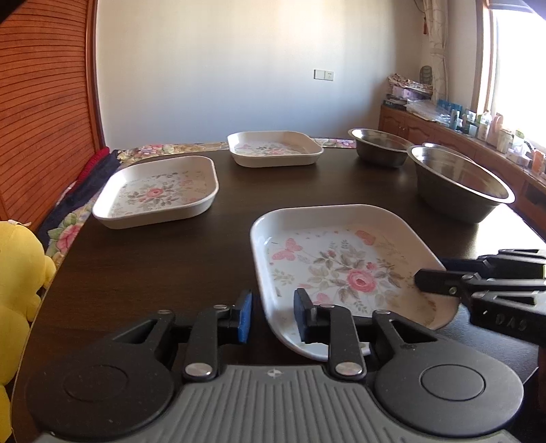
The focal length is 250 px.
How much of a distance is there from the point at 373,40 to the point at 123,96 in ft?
7.021

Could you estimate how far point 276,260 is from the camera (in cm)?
18.8

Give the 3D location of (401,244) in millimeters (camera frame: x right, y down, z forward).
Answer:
(107, 6, 201)

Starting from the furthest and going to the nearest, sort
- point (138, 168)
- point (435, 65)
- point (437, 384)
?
point (435, 65)
point (138, 168)
point (437, 384)

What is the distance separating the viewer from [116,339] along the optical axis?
0.224ft

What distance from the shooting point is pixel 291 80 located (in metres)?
1.754

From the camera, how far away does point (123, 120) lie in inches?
65.68

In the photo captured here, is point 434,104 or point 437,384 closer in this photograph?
point 437,384

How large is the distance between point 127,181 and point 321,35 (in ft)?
6.749

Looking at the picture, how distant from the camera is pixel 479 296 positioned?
10.5 centimetres

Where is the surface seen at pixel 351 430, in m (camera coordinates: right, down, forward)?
(0.016, 0.040, 0.040)

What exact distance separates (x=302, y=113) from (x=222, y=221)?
1.986 m

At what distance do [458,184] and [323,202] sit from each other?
0.161m

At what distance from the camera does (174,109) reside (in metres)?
1.731

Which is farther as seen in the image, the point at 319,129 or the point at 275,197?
the point at 319,129

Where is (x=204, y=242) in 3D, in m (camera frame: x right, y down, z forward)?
(-0.063, 0.004, 0.218)

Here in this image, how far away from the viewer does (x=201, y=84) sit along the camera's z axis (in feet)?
5.441

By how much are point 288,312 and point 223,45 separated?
2.064 m

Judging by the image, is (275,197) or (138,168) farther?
(138,168)

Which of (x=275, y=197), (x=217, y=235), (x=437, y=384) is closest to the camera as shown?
(x=437, y=384)

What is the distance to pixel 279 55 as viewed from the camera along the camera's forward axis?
5.302ft

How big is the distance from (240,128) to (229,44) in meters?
0.727

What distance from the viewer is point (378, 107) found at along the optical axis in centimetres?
195.0
